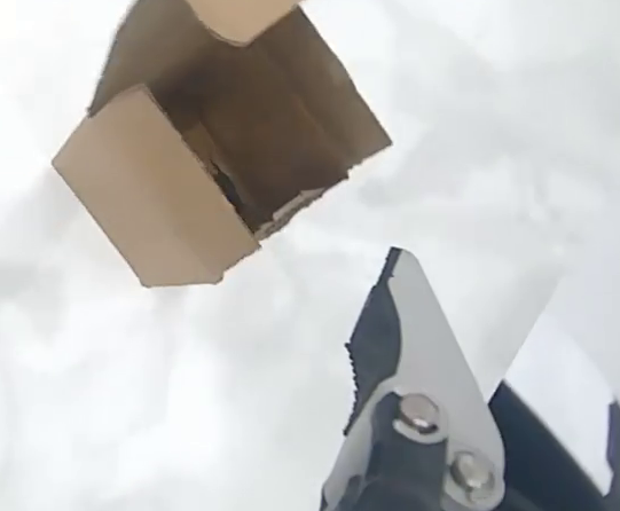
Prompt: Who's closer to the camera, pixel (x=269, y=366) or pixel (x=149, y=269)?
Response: pixel (x=149, y=269)

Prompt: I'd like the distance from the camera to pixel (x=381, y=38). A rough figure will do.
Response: 15 in

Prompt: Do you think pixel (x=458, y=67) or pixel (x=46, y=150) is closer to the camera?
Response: pixel (x=46, y=150)

